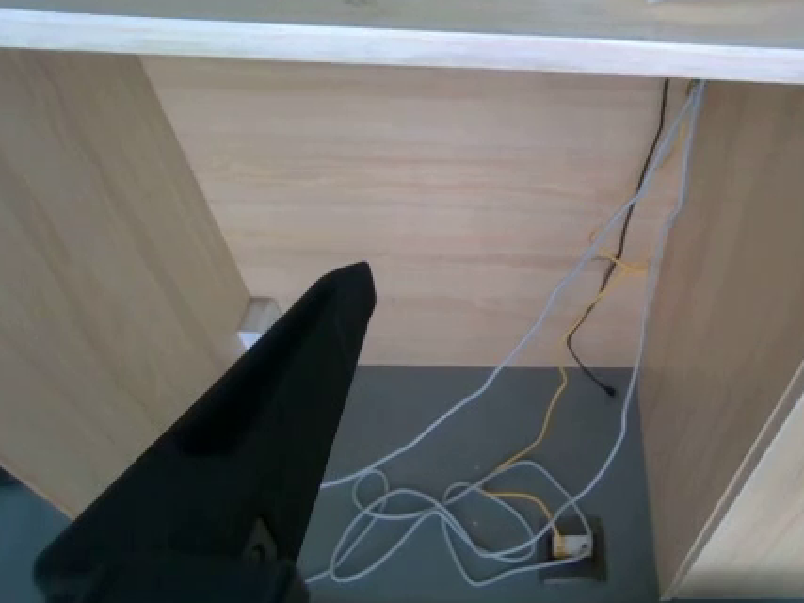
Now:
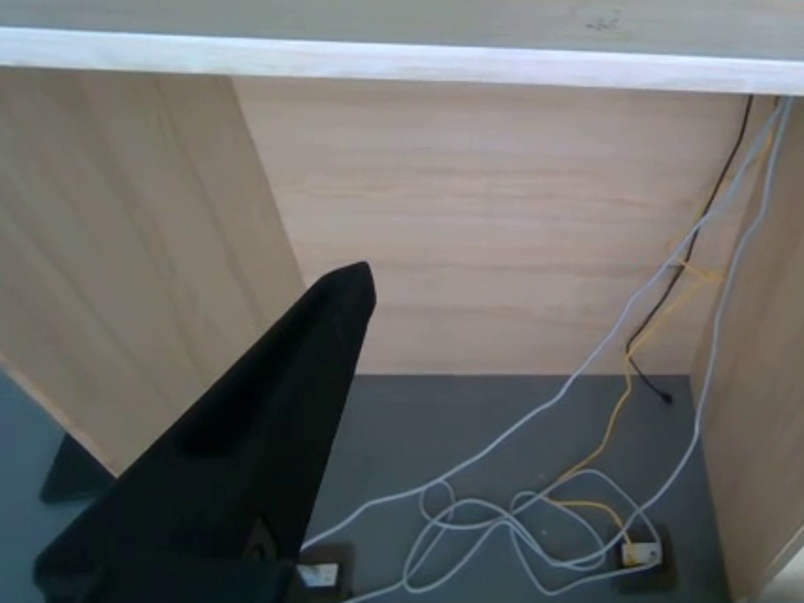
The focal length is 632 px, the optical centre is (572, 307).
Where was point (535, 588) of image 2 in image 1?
[462, 579]
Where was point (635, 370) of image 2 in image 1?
[576, 362]
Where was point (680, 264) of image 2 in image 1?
[610, 256]
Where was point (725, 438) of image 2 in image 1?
[657, 431]
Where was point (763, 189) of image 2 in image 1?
[686, 179]
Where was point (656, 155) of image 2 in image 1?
[578, 144]
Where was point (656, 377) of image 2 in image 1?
[598, 370]
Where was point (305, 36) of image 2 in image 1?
[19, 2]
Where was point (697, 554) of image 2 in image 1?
[628, 547]
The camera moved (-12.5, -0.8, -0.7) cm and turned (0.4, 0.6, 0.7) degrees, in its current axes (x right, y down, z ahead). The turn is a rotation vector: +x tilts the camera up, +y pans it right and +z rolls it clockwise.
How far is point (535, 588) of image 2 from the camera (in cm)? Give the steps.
In image 1: (462, 579)
Lens distortion: small
Without the rotation = (462, 579) rotated by (-0.4, -0.6, -0.7) degrees = (458, 586)
Disparity in x = 458 − 535 = -77 px
Pixels from centre = 458 − 572 = -114 px
Depth = (focal length × move right − pixels from centre × move ahead) / disparity = (632 × (-12.5) − (-114) × (-0.7)) / (-77) = (-7900 − 79.8) / (-77) = -7979.8 / (-77) = 103.6 cm
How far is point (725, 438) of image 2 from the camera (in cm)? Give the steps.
In image 1: (657, 431)
Lens distortion: small
Without the rotation = (657, 431) rotated by (-0.4, -0.6, -0.7) degrees = (652, 434)
Disparity in x = 652 − 725 = -73 px
Pixels from centre = 652 − 572 = 80 px
Depth = (focal length × move right − pixels from centre × move ahead) / disparity = (632 × (-12.5) − 80 × (-0.7)) / (-73) = (-7900 − (-56)) / (-73) = -7844 / (-73) = 107.5 cm
